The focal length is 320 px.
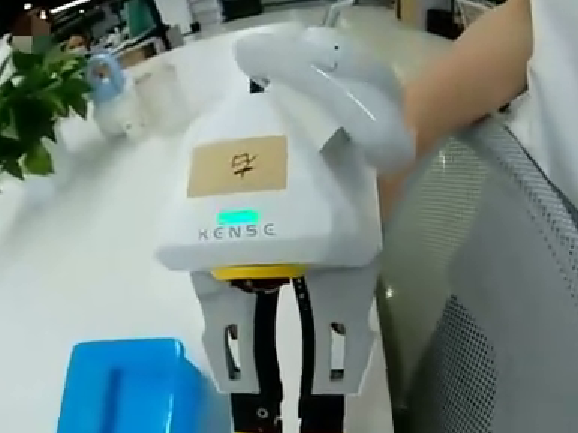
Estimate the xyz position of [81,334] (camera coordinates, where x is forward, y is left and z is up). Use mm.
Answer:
(292, 245, -121)

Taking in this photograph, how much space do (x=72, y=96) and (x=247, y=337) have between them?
0.651 meters

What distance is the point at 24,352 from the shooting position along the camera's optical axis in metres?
0.287

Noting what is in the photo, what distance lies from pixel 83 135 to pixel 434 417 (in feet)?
3.330

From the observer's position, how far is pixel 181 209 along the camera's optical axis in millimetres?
74

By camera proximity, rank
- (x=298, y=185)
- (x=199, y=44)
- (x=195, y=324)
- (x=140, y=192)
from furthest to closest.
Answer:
1. (x=199, y=44)
2. (x=140, y=192)
3. (x=195, y=324)
4. (x=298, y=185)

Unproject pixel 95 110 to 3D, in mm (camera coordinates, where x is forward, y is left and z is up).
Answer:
(613, 439, 281)

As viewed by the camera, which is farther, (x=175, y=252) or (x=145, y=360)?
(x=145, y=360)

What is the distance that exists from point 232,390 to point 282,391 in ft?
0.083

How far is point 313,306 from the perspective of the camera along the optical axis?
13.1 cm

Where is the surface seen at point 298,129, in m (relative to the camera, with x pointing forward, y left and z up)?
(0.077, -0.002, 0.022)

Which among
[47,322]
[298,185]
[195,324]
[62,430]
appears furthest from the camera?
[47,322]

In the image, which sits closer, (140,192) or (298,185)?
(298,185)

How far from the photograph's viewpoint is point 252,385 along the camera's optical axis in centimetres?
13.1

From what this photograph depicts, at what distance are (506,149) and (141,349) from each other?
32.4cm

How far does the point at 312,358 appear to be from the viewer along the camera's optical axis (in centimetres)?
12.9

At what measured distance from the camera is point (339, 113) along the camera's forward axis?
0.236 ft

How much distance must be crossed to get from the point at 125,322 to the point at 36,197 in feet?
1.814

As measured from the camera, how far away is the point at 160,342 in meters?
0.213

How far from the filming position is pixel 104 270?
35.6 cm

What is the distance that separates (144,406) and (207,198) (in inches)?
9.78

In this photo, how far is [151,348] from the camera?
8.56 inches

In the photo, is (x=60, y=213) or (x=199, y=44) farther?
(x=199, y=44)
